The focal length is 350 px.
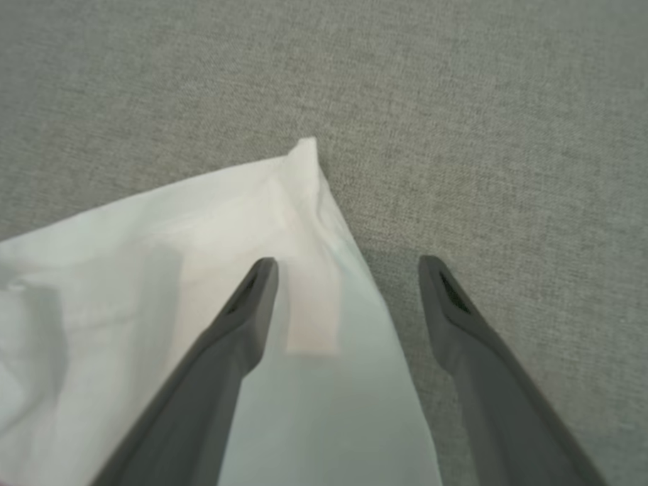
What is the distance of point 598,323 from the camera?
0.408ft

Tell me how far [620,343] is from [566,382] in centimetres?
2.6

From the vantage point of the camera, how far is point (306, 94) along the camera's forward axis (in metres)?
0.14

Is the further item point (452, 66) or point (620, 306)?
point (452, 66)

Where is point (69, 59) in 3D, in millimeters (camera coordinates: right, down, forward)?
(-108, -78, 145)

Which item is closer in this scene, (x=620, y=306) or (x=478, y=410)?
(x=478, y=410)

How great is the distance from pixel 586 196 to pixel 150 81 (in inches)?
7.14

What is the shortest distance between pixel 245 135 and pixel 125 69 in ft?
0.20

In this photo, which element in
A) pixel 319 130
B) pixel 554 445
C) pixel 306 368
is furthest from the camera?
pixel 319 130

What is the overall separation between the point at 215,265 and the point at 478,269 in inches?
3.77

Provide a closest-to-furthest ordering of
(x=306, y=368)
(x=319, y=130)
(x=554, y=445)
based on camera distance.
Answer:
(x=554, y=445) < (x=306, y=368) < (x=319, y=130)

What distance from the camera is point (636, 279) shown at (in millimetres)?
127

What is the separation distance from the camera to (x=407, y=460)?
0.11m

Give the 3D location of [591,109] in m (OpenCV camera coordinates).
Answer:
(0.115, -0.057, 0.143)

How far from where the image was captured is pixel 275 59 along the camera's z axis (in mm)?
145

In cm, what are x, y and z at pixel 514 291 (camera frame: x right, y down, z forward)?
(7.0, 1.8, 12.6)

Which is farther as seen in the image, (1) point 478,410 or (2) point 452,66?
(2) point 452,66

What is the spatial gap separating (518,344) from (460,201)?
0.06 metres

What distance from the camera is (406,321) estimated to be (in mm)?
125

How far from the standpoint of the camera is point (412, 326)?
0.408ft

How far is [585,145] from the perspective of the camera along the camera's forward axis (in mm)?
139

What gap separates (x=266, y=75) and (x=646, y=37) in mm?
180

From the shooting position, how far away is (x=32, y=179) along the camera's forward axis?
0.439ft
